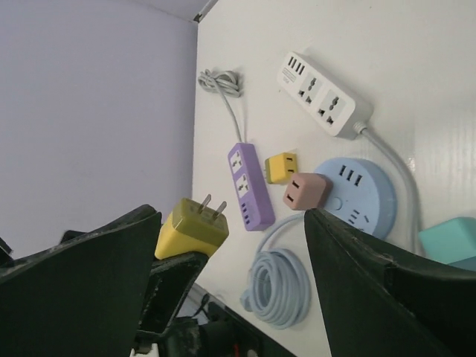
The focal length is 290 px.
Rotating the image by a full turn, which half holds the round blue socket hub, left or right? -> right
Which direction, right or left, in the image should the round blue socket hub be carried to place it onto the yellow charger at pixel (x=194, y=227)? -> left
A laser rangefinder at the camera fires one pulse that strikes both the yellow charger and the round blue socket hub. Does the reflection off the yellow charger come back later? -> no
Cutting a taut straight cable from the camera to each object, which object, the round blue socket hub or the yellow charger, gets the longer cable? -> the round blue socket hub
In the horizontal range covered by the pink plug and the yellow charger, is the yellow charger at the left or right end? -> left
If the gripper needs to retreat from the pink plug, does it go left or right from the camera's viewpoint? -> left
